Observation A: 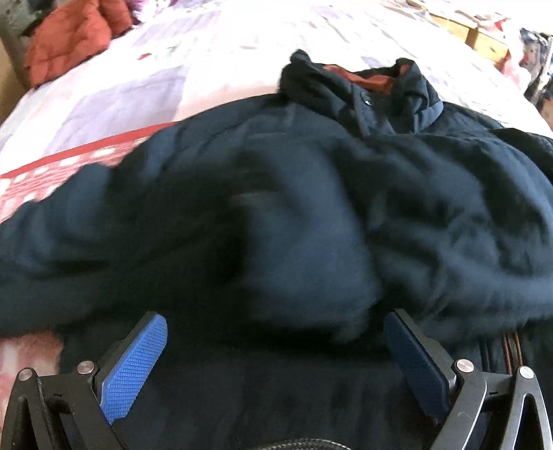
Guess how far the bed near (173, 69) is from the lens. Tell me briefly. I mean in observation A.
The depth of the bed near (173, 69) is 12.4 inches.
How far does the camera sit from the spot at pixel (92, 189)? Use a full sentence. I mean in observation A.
Along the camera's viewing axis, the spot at pixel (92, 189) is 6.5 inches out.
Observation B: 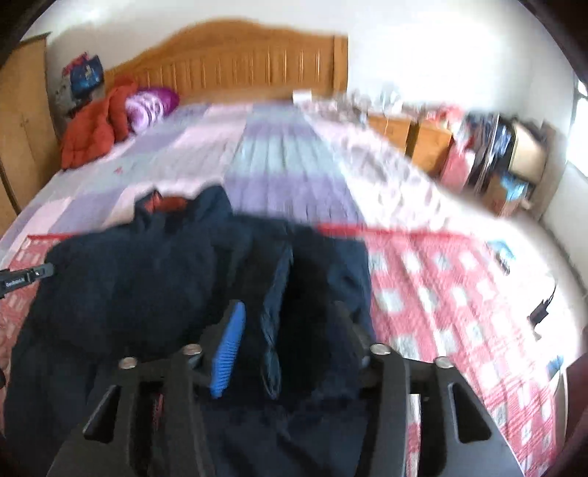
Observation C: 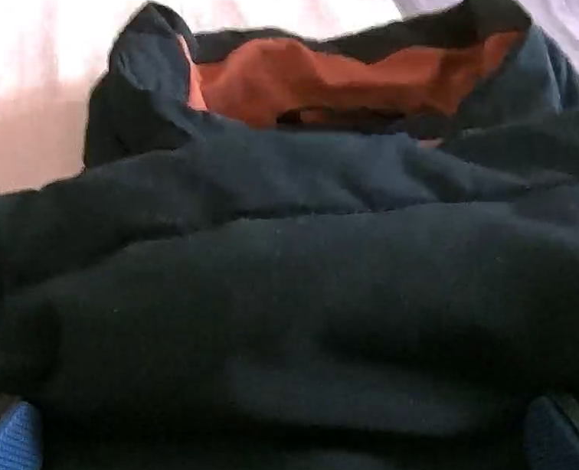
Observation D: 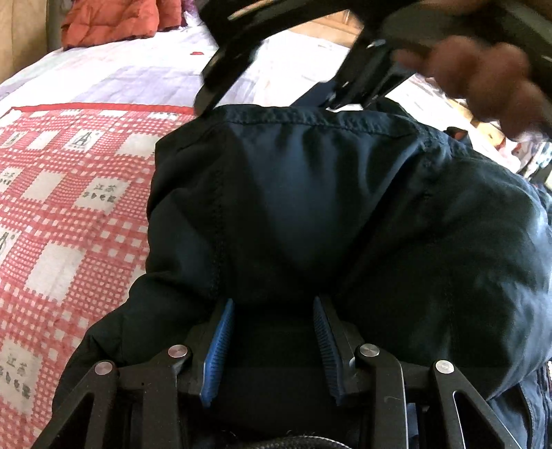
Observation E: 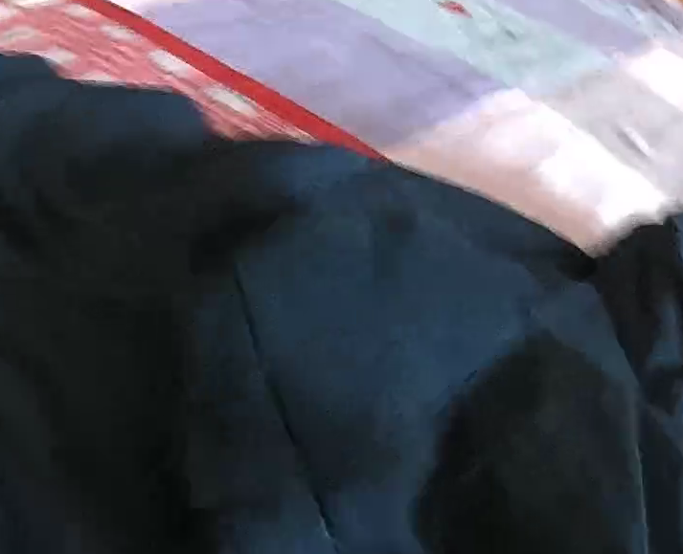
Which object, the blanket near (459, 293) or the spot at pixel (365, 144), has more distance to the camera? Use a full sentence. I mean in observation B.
Between the blanket near (459, 293) and the spot at pixel (365, 144), the one lying at greater depth is the spot at pixel (365, 144).
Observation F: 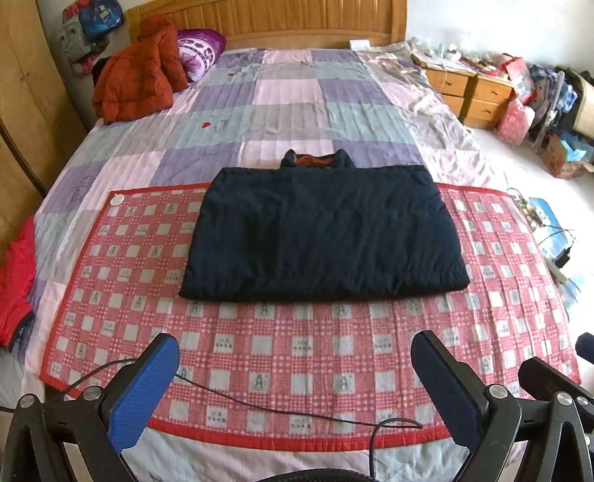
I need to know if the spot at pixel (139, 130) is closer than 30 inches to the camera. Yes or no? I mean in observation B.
No.
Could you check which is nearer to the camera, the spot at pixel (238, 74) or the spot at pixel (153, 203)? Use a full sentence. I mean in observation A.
Of the spot at pixel (238, 74) and the spot at pixel (153, 203), the one in front from the camera's view is the spot at pixel (153, 203).
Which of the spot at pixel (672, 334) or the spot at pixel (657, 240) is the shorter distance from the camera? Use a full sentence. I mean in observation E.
Between the spot at pixel (672, 334) and the spot at pixel (657, 240), the lens is nearest to the spot at pixel (672, 334).
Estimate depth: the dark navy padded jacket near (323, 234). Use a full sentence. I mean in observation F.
The distance from the camera to the dark navy padded jacket near (323, 234) is 20.6 inches.
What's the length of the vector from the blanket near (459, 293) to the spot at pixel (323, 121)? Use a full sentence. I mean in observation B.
Taking depth into account, the blanket near (459, 293) and the spot at pixel (323, 121) are 40.6 inches apart.
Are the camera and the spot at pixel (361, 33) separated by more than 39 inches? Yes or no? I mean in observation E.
No.
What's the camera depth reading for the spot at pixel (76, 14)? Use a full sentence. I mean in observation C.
In camera coordinates, the spot at pixel (76, 14) has a depth of 8.3 inches.
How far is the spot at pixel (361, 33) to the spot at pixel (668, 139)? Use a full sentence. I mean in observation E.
Measured in 3D, the distance from the spot at pixel (361, 33) to the spot at pixel (668, 139) is 12.8 inches.
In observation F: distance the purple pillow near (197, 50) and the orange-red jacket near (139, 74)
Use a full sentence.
Going straight from the purple pillow near (197, 50) to the orange-red jacket near (139, 74) covers 13.9 inches.
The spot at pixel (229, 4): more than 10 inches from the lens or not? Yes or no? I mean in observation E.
Yes.
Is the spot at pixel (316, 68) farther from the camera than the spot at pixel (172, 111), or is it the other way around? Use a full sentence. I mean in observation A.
Looking at the spot at pixel (316, 68) and the spot at pixel (172, 111), the one further back is the spot at pixel (172, 111).
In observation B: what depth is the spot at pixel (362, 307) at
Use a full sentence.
Looking through the camera, the spot at pixel (362, 307) is about 8.4 inches away.
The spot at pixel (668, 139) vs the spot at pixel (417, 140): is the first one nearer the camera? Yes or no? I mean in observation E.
No.
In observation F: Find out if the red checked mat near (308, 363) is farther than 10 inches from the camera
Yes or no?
Yes.
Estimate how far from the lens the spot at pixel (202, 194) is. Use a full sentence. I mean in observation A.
The spot at pixel (202, 194) has a depth from the camera of 6.0 inches.
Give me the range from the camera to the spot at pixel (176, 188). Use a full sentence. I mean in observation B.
The spot at pixel (176, 188) has a depth from the camera of 20.6 inches.
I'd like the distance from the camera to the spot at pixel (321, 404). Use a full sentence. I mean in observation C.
The depth at the spot at pixel (321, 404) is 3.7 inches.
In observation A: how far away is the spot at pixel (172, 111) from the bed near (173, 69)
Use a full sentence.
The spot at pixel (172, 111) lies at a distance from the bed near (173, 69) of about 6.0 inches.
